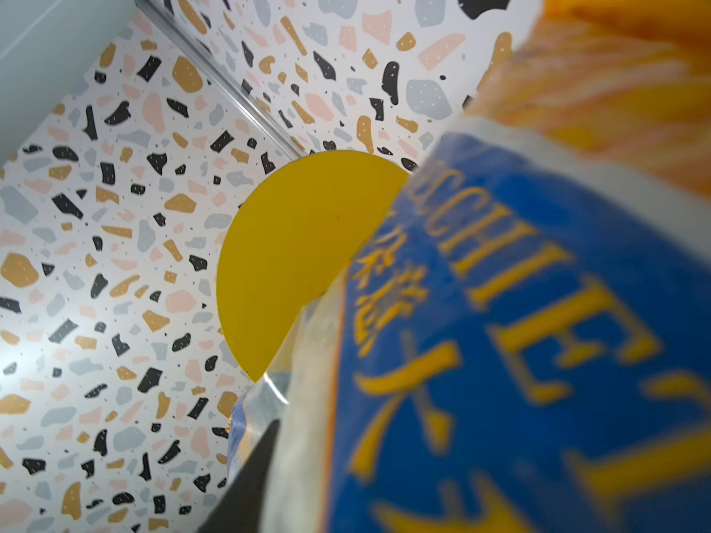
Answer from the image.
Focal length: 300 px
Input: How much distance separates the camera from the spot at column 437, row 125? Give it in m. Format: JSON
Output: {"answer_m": 0.373}
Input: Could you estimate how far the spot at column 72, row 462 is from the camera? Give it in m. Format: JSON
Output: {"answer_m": 0.617}
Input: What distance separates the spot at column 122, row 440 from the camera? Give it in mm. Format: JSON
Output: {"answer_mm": 649}
